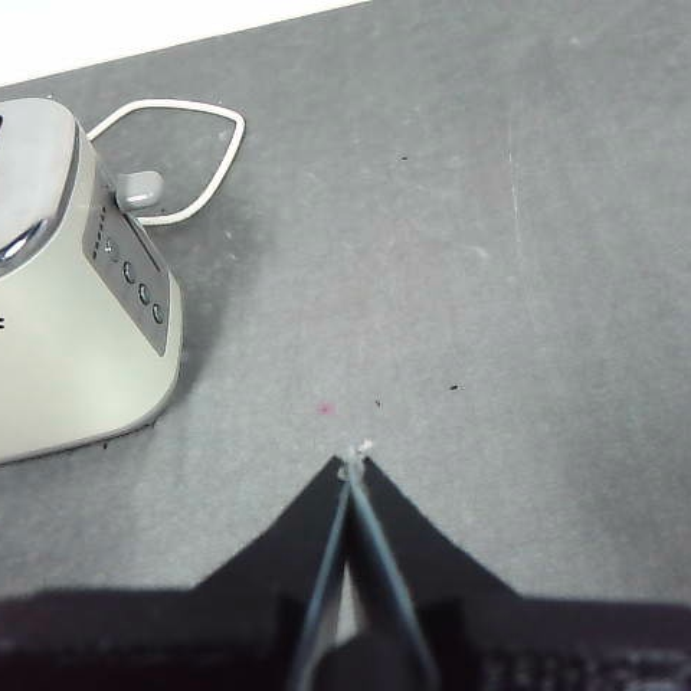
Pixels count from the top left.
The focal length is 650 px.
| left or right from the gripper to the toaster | left |
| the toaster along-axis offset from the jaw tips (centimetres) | 21 |
